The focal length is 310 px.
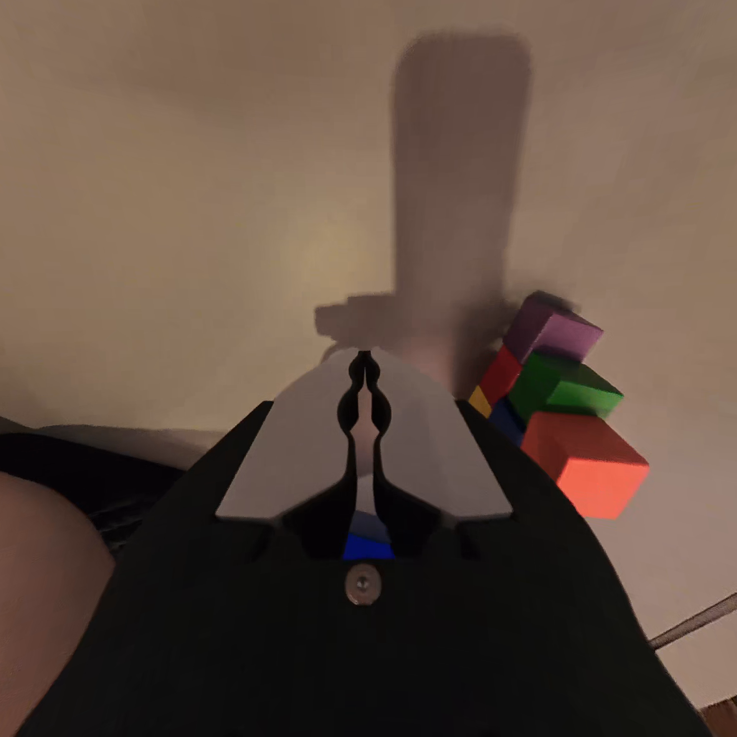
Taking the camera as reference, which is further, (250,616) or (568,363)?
(568,363)

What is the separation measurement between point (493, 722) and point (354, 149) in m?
0.155

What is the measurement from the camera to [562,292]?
0.145 metres

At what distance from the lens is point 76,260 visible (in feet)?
0.478

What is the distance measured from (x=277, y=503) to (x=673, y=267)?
0.186 meters

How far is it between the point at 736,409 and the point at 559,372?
5.69 inches

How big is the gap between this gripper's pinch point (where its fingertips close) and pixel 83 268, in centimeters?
14.1

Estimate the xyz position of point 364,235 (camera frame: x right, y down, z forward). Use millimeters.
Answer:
(-2, -59, 136)

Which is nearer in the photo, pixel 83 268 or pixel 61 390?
pixel 83 268

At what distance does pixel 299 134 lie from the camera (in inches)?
4.73

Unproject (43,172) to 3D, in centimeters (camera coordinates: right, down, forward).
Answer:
(-13.5, -8.2, 12.9)

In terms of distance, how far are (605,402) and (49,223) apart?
24.3 centimetres

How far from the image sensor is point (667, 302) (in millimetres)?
145

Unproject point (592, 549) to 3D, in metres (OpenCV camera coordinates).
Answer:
(0.042, 0.034, 0.059)

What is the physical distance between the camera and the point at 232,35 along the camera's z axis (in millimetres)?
107

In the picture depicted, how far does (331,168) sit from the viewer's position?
0.410 ft

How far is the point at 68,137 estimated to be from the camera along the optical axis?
12.3 cm

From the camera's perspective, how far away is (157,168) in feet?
0.416

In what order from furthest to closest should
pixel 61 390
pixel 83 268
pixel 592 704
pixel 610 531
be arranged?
pixel 610 531 → pixel 61 390 → pixel 83 268 → pixel 592 704

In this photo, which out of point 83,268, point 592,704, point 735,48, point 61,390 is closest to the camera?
point 592,704

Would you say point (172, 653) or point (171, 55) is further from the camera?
point (171, 55)

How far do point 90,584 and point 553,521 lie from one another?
9.99 inches

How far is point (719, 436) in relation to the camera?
0.180 m

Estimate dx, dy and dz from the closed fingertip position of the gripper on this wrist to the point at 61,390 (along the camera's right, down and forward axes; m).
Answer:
(-0.179, 0.019, 0.036)

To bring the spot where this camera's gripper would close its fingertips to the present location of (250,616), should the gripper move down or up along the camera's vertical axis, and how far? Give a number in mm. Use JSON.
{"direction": "down", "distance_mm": 44}

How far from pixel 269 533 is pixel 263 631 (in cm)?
1.8

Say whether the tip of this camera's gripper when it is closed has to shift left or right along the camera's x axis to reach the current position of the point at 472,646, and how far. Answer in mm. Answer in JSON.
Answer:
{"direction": "right", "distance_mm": 16}
